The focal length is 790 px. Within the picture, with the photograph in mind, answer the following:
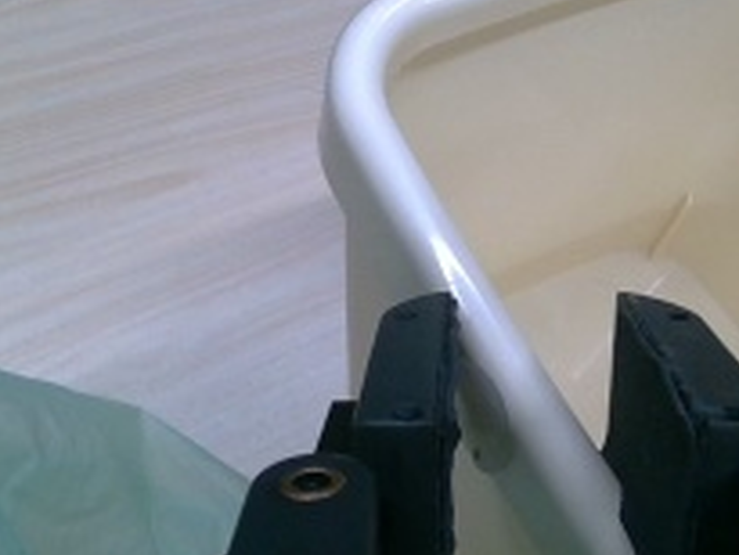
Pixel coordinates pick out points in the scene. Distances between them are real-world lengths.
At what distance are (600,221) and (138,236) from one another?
0.513 ft

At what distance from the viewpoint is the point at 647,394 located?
0.081 metres

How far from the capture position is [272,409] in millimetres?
251

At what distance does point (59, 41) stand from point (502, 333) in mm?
287

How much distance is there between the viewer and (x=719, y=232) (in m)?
0.250

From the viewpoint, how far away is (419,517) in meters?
0.074

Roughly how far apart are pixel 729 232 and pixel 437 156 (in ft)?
0.404

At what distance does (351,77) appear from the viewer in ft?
0.388

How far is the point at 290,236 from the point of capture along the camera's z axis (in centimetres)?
28.6

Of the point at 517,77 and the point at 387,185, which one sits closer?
the point at 387,185

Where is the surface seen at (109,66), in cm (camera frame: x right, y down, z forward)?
(-9.8, -8.1, 32.1)

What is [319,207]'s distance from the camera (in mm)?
293

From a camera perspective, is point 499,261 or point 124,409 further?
point 499,261

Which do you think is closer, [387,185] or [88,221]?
[387,185]

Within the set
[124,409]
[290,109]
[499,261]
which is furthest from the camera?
[290,109]

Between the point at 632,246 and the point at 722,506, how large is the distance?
0.208 metres

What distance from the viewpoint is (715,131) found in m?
0.223

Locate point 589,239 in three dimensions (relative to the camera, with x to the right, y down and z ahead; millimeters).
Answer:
(72, -12, 250)

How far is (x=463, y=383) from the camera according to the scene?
9.6 centimetres

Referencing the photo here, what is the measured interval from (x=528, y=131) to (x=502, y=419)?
11.6cm

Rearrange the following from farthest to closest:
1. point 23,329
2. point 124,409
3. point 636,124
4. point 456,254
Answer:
point 23,329 > point 636,124 > point 124,409 > point 456,254

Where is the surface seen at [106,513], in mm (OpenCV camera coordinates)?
(-41, 38, 129)
